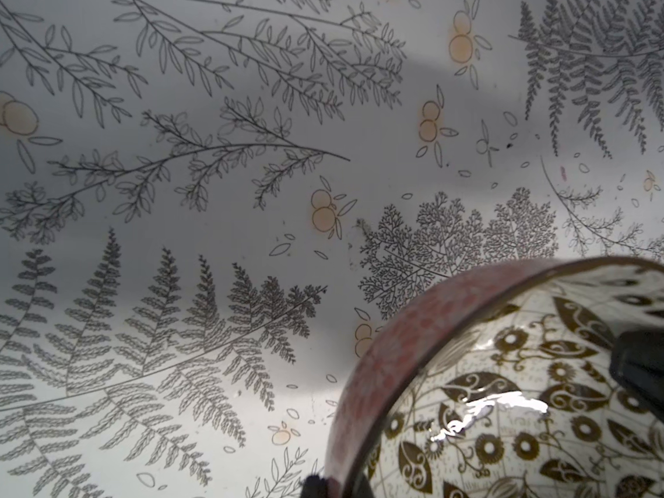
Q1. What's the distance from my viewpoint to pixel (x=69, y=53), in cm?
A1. approx. 12.6 cm

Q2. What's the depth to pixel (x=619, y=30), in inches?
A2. approx. 8.6 in

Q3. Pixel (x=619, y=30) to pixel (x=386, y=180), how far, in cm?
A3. approx. 16.0 cm

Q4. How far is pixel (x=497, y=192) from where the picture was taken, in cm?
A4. approx. 19.9 cm

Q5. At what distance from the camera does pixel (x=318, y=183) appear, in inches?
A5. approx. 6.4 in

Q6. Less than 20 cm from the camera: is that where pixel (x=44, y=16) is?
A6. yes

